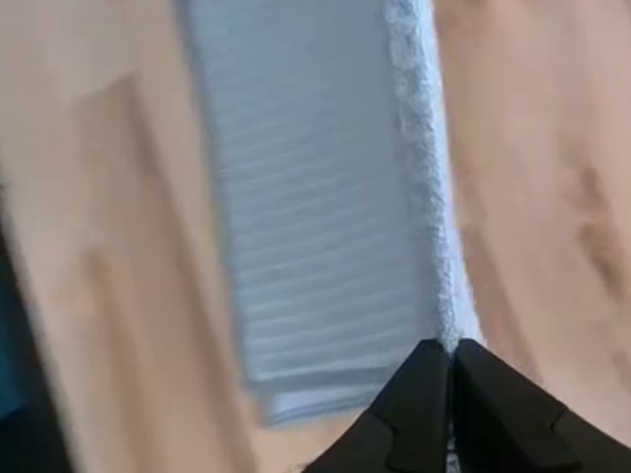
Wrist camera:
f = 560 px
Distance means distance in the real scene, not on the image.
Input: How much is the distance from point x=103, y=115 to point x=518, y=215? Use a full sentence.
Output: The Euclidean distance from point x=103, y=115 to point x=518, y=215 measures 19.3cm.
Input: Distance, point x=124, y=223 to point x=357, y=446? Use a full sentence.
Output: As the crow flies, point x=124, y=223 to point x=357, y=446 is 22.8cm.
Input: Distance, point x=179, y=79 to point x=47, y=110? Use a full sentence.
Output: In the real scene, point x=179, y=79 and point x=47, y=110 are separated by 7.2cm, point to point.
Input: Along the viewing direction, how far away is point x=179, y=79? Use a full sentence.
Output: Along the camera's viewing axis, point x=179, y=79 is 26.1cm out.
